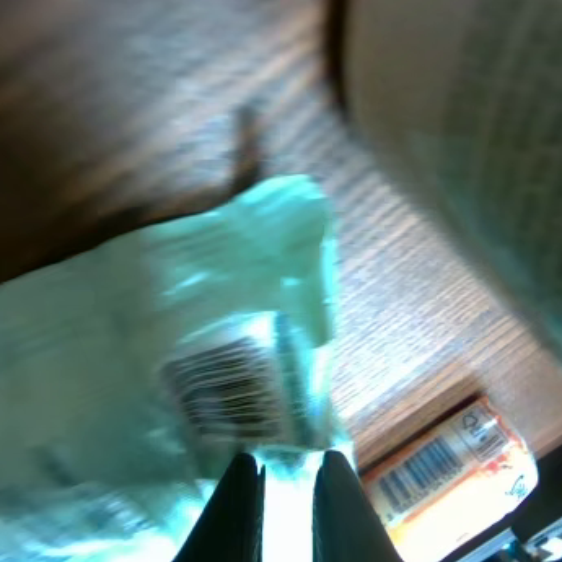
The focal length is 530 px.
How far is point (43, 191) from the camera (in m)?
0.06
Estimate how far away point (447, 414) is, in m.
0.17
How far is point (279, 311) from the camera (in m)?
0.08
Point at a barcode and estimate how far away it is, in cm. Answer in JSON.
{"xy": [434, 465], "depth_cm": 16.5}
